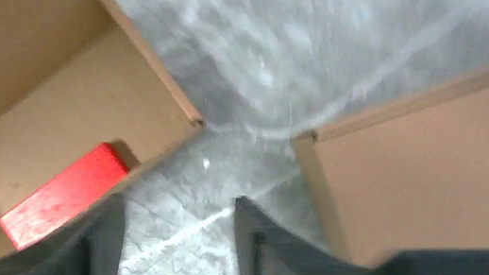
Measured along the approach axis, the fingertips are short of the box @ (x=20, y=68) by 99 mm.
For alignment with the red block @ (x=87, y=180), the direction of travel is left.
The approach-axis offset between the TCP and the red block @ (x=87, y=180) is 52 mm.
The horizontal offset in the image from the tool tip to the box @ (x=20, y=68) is 101 mm to the left.
